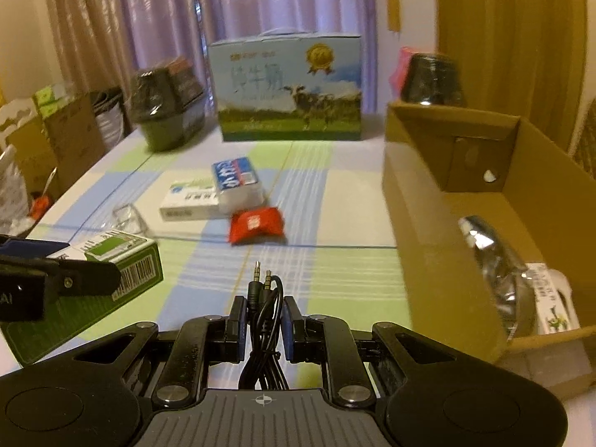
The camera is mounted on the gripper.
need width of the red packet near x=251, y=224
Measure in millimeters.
Approximately 33 mm.

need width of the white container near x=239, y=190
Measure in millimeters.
Approximately 54 mm.

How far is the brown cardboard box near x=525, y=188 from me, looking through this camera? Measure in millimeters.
Approximately 315 mm.

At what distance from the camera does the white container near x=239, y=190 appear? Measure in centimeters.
Approximately 36.8 cm.

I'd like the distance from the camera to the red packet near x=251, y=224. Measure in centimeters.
Approximately 36.6 cm.

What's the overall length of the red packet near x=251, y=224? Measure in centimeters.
Approximately 6.4 cm.

